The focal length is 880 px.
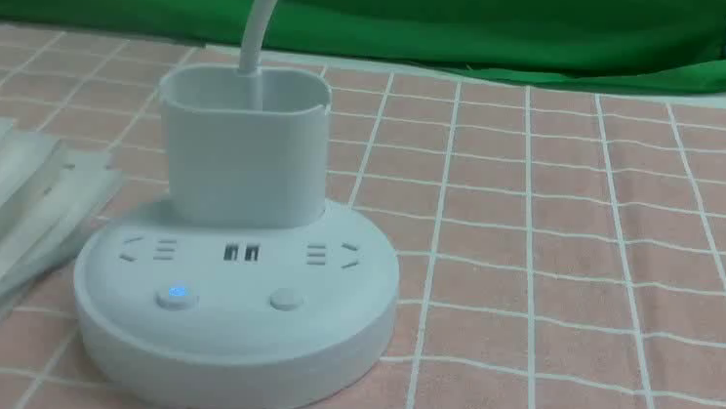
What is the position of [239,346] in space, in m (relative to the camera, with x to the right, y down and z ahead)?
(-0.046, 0.053, 0.331)

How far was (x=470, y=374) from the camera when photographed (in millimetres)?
363

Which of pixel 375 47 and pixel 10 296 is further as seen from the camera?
pixel 375 47

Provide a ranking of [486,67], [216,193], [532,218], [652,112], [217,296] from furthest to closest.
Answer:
1. [486,67]
2. [652,112]
3. [532,218]
4. [216,193]
5. [217,296]

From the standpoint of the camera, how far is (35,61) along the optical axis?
24.42 inches

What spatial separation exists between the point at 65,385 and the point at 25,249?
0.086 m

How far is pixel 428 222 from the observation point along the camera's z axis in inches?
18.27

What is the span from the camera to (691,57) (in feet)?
2.044

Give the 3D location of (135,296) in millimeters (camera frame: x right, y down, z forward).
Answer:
(-89, 36, 350)

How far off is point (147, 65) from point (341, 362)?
349mm

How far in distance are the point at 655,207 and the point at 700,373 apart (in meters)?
0.137

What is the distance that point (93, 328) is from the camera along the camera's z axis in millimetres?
347

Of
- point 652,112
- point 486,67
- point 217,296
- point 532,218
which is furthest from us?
point 486,67

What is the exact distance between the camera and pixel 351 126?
555mm

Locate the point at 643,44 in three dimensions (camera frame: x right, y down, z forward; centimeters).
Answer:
(19.6, -11.2, 62.1)

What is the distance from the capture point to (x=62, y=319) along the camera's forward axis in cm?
38.2

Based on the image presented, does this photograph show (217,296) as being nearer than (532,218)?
Yes

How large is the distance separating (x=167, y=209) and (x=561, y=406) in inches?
7.56

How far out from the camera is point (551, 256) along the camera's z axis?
17.39 inches

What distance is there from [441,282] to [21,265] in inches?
7.46

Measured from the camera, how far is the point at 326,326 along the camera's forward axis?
0.342m

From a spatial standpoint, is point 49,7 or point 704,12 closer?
point 704,12

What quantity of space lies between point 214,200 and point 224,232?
0.58 inches
